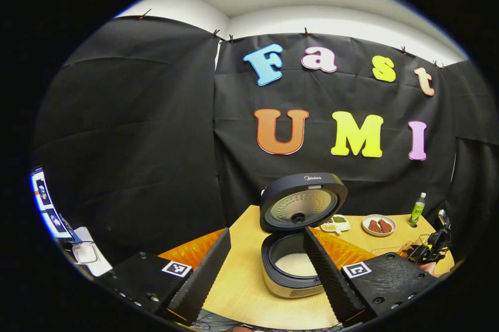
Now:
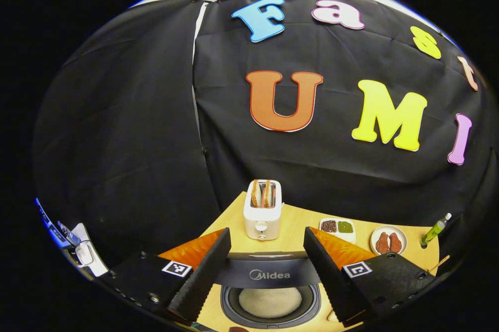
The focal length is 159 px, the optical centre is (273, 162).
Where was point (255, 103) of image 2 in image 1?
[261, 133]
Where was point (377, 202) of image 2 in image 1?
[361, 201]
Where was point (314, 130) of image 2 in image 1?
[304, 151]
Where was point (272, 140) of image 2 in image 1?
[274, 161]
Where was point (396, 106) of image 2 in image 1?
[360, 127]
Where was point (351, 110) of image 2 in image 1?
[329, 134]
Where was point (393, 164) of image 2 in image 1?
[365, 169]
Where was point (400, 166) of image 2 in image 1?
[371, 169]
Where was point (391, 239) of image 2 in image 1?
[380, 223]
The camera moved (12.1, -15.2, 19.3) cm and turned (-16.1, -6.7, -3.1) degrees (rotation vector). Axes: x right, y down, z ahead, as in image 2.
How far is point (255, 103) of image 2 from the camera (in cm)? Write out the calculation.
Same point in image 1: (261, 133)
Lens distortion: too large to triangulate
Estimated depth ≈ 62.5 cm
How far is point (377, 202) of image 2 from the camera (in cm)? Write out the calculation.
Same point in image 1: (361, 201)
Lens distortion: too large to triangulate
Estimated depth ≈ 63.4 cm
